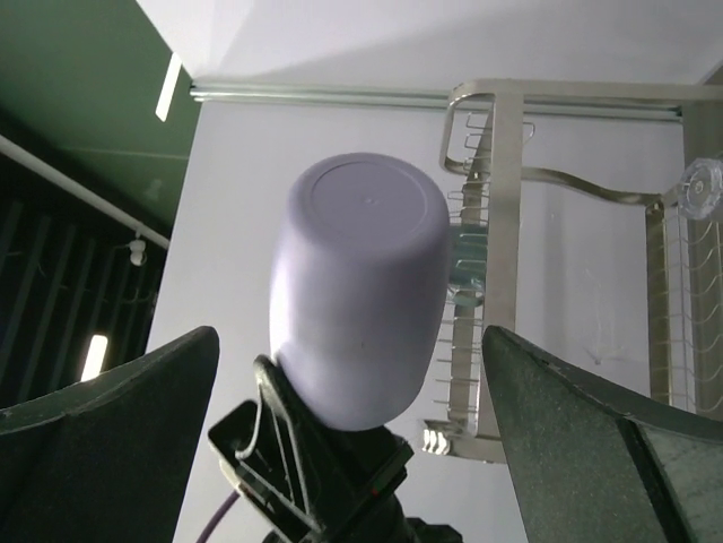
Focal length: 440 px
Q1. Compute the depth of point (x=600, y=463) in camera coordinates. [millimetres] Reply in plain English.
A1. The camera sees point (x=600, y=463) at a depth of 78mm.

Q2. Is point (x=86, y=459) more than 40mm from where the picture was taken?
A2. Yep.

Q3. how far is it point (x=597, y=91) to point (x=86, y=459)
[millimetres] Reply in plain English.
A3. The distance separating point (x=597, y=91) and point (x=86, y=459) is roughly 546mm.

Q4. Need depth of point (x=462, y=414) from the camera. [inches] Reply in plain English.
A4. The distance between the lens and point (x=462, y=414) is 24.4in.

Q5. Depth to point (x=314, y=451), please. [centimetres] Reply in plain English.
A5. Seen from the camera, point (x=314, y=451) lies at a depth of 19.6cm.

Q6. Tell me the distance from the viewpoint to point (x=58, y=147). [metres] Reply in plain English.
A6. In camera coordinates, point (x=58, y=147) has a depth of 1.665m.

